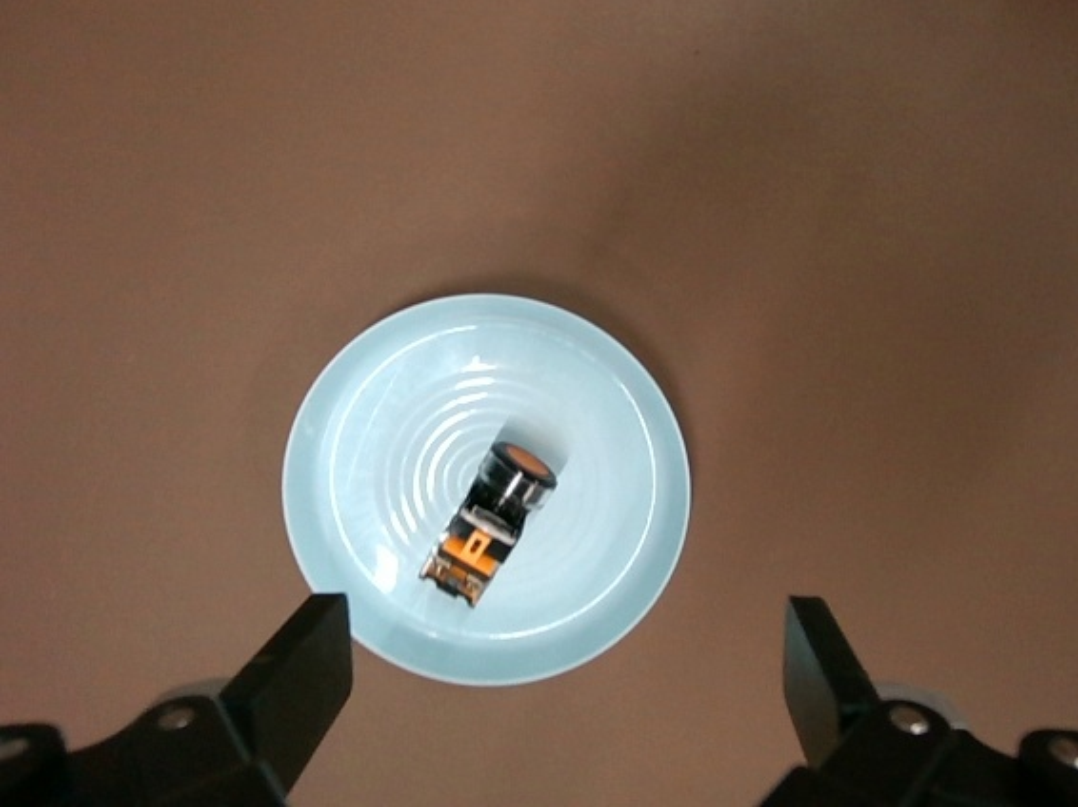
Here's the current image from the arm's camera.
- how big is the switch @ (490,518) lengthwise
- 6.9 cm
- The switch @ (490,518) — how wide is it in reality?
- 2.9 cm
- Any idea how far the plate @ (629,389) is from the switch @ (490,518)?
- 8.4 cm
